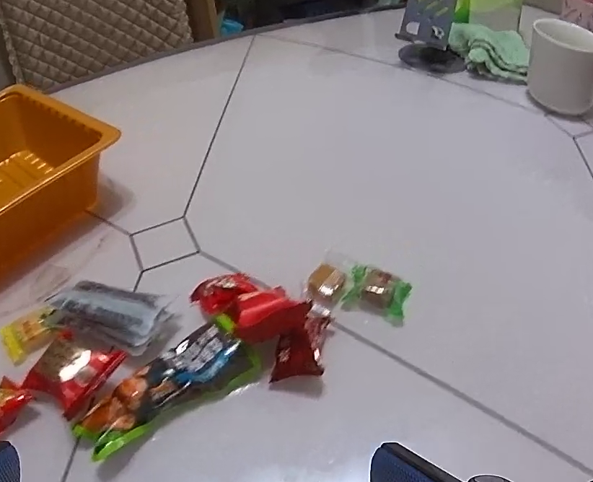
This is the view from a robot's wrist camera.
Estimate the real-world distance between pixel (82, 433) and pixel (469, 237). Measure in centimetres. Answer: Somewhere around 30.8cm.
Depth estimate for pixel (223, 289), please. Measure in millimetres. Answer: Around 347mm.
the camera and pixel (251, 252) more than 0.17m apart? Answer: Yes
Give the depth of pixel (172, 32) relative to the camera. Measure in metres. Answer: Estimated at 1.207m.
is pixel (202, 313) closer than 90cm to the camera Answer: Yes
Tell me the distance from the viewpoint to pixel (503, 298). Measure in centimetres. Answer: Roughly 36.0cm from the viewpoint.
